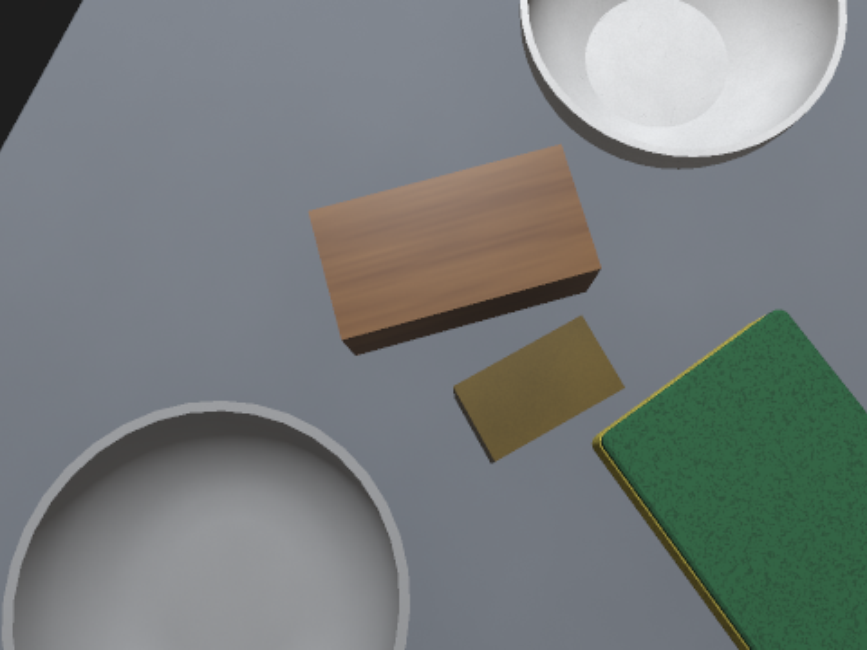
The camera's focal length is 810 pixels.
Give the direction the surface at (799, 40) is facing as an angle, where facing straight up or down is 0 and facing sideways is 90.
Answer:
Approx. 58 deg.
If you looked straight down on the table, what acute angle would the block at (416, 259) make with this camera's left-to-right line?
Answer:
Approx. 15 deg.
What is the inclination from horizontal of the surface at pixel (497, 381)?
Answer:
Approx. 0 deg.
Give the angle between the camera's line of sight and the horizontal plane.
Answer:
Approx. 79 deg.
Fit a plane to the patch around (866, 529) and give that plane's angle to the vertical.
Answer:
Approx. 90 deg.
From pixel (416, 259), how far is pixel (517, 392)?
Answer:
Approx. 5 centimetres.
